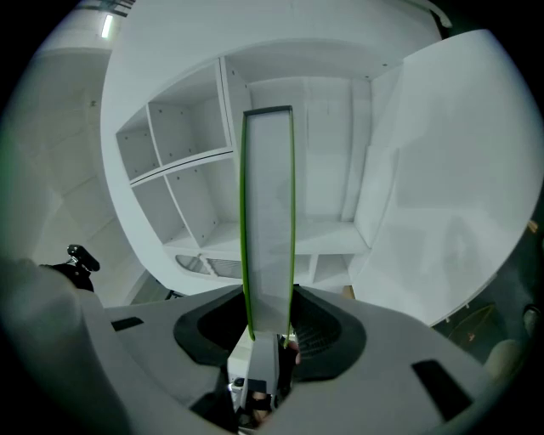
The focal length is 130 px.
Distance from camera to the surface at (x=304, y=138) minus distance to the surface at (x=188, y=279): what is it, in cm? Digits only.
-86.9
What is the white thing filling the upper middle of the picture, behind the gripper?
It is a white shelving unit with several compartments.
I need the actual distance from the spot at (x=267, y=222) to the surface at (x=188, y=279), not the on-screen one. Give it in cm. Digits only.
183.0
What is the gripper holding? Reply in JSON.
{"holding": "a tall, flat-faced grey object with green edges"}
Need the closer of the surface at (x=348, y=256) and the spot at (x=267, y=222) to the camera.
spot at (x=267, y=222)
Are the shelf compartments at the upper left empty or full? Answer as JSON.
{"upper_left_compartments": "empty"}
